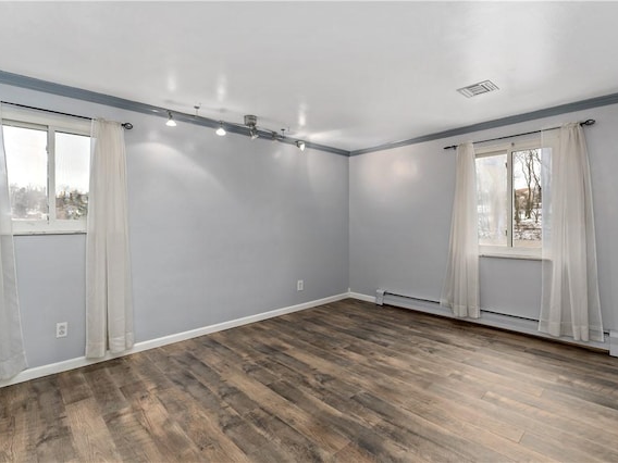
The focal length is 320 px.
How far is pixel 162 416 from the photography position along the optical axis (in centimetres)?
217

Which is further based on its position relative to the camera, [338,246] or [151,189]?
[338,246]

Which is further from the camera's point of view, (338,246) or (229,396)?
(338,246)

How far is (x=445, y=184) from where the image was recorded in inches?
174

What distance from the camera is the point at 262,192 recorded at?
4.33 meters

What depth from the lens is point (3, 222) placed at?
253 cm

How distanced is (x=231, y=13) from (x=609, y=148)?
3726 mm

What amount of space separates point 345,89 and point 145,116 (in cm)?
206

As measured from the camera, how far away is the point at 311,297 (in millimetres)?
4992

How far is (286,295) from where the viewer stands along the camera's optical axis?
4.64m

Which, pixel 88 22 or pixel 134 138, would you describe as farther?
pixel 134 138

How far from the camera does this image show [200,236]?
3.75 m

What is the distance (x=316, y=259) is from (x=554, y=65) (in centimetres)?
356

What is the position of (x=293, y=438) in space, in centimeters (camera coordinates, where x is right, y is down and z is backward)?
(-10, 126, -195)

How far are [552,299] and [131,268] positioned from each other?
173 inches

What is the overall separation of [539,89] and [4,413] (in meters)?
5.04

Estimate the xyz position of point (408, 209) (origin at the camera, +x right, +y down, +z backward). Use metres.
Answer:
(1.49, -0.33, -4.82)

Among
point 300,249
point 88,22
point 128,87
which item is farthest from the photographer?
point 300,249

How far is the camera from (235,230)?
4.06 meters

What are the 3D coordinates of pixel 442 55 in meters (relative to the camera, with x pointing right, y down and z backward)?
(0.98, -1.30, -2.38)

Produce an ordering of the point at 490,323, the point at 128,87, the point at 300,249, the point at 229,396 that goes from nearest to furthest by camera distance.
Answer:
the point at 229,396 < the point at 128,87 < the point at 490,323 < the point at 300,249

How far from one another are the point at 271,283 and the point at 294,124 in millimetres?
2134

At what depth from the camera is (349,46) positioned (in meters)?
2.24
